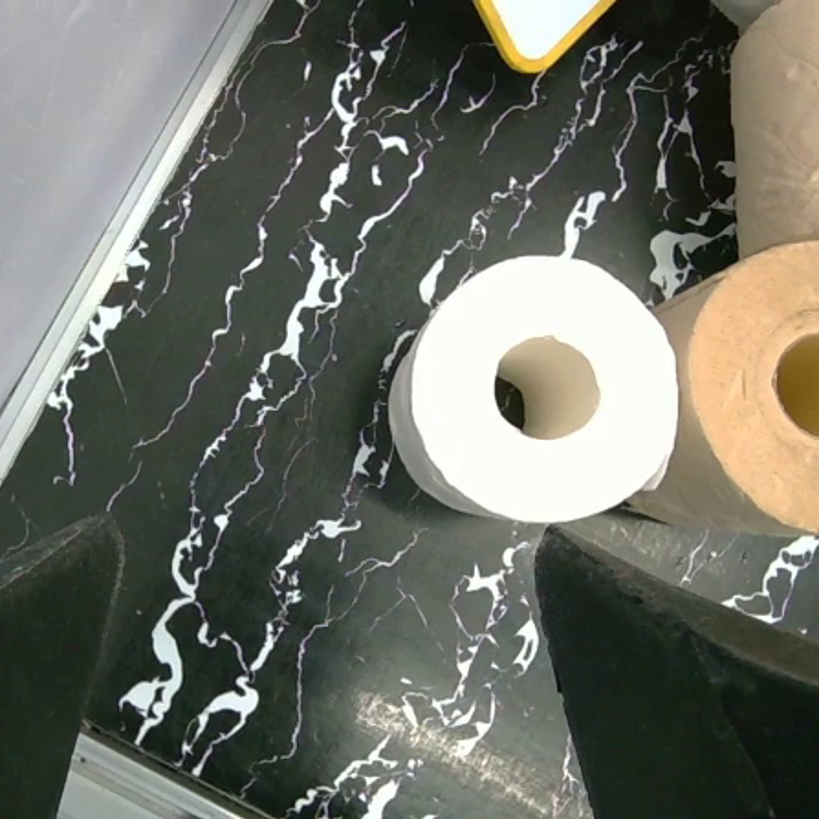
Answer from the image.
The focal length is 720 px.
(1) Suppose the gripper grabbed at its current spot and missed the tan roll at (803,347); from the camera's view, was the miss to the left or right of the tan roll at (803,347)?
Solution: left
(2) Sliding the white roll at (554,325) straight sideways in the image until it meets the tan roll at (803,347), which direction would it travel: right or left?
Solution: right
(3) If the gripper slid straight sideways into the white roll at (554,325), which side of the white roll at (554,325), as the camera sees it, would take the hit, right or left?
Solution: left
